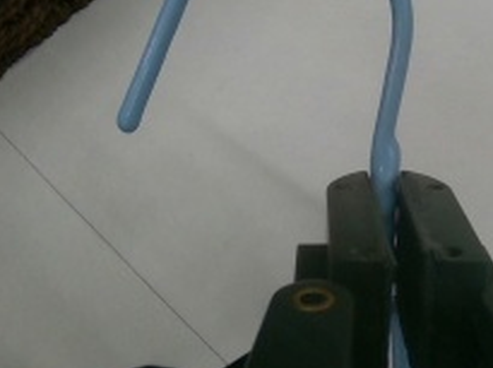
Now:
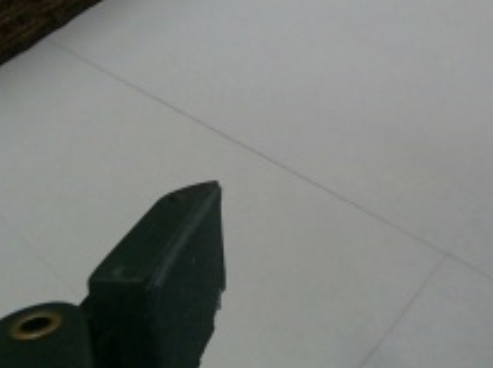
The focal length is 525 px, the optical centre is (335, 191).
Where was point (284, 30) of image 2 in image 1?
[326, 163]
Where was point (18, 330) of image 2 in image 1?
on the gripper
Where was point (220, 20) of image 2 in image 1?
[229, 120]
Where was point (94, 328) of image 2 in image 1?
on the gripper
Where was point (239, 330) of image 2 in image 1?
out of view
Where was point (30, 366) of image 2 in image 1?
on the gripper
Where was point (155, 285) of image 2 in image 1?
on the gripper
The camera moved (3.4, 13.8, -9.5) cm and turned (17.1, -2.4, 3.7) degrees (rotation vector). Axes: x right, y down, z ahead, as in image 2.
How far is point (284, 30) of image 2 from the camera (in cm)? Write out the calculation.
Same point in image 1: (326, 163)
Lens distortion: small
Without the rotation = (326, 163) rotated by (-17.1, 2.4, -3.7) degrees = (352, 322)
Parallax in y = 322 - 30 = 292 px
Pixels from centre = 322 - 191 = 131 px
Depth = (focal length * move down - pixels from centre * move ahead) / parallax = (525 * 13.8 - 131 * (-9.5)) / 292 = (7245 - (-1244.5)) / 292 = 8489.5 / 292 = 29.1 cm
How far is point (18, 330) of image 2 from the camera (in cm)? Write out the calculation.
Same point in image 1: it moves with the camera, so can't triangulate
Depth ~ 6.5 cm
